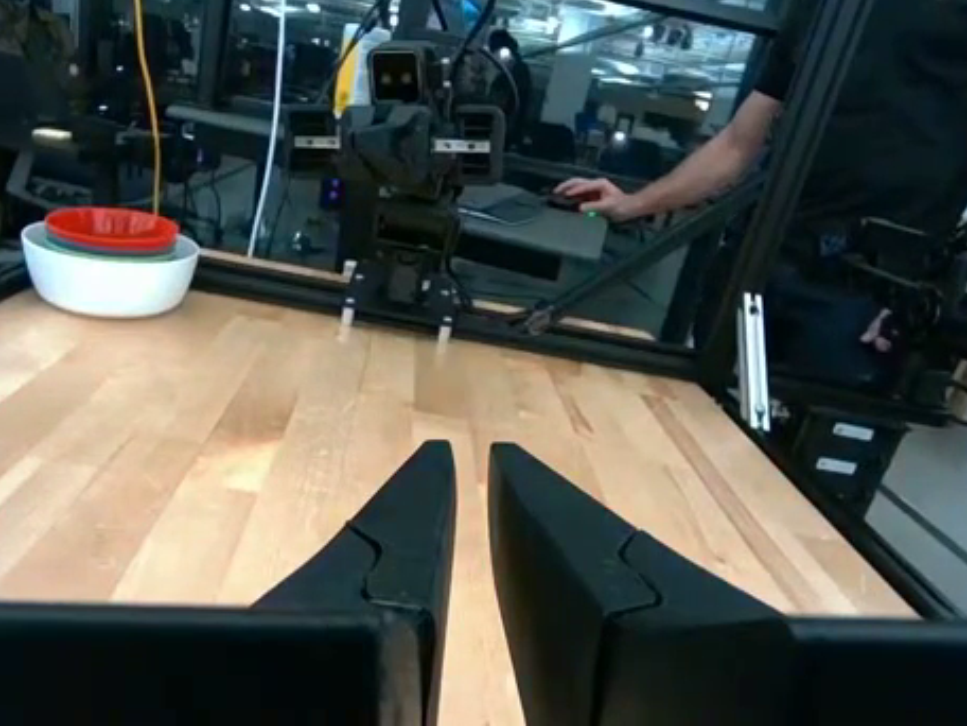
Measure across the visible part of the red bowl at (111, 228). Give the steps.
True size ≈ 11.7 cm
Edge pixels: (47, 224), (176, 233)
Size in the image = √((176 − 47)² + (233 − 224)²) = 129 px
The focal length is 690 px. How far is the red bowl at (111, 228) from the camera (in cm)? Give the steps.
Distance = focal length × true size ÷ size in the image = 690 × 11.7 ÷ 129 = 62.6 cm
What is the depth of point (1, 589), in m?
0.310
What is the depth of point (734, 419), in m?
0.716
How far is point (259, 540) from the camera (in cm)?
37.9
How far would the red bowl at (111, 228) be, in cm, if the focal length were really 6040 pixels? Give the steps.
Distance = focal length × true size ÷ size in the image = 6040 × 11.7 ÷ 129 = 547.8 cm
